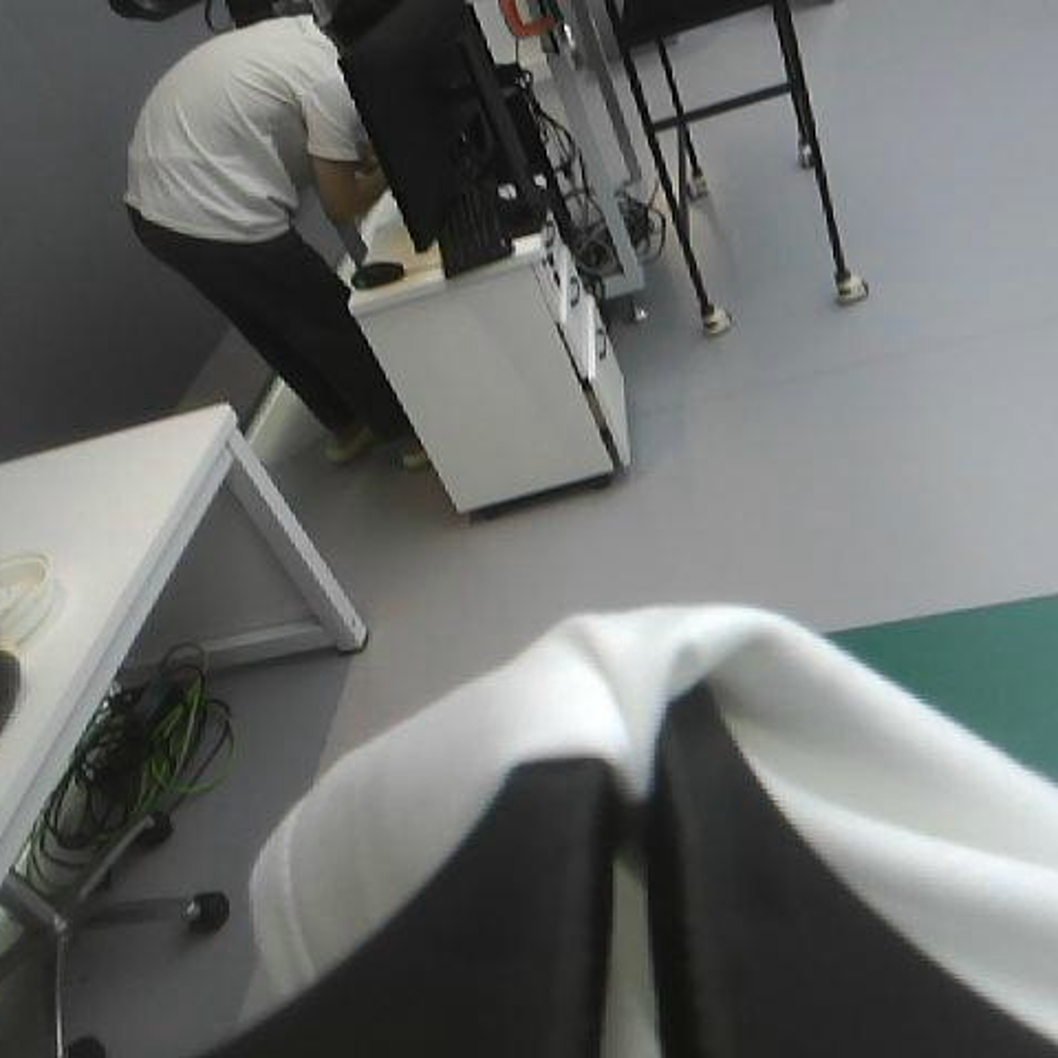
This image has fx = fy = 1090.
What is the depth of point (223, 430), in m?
1.955
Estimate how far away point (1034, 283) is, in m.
2.704
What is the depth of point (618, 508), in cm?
252.5
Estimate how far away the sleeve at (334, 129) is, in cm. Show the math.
Physical span ~ 16.7 cm
Opposite edges: (330, 74), (337, 159)
Apparent span = sqrt((337 - 330)**2 + (159 - 74)**2) = 85 px
Distance = focal length * physical span / apparent span = 1090 * 16.7 / 85 = 214.2 cm
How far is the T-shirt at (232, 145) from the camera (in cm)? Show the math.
Physical span ~ 52.1 cm
Opposite edges: (154, 221), (333, 47)
Apparent span = sqrt((333 - 154)**2 + (221 - 47)**2) = 250 px
Distance = focal length * physical span / apparent span = 1090 * 52.1 / 250 = 227.2 cm
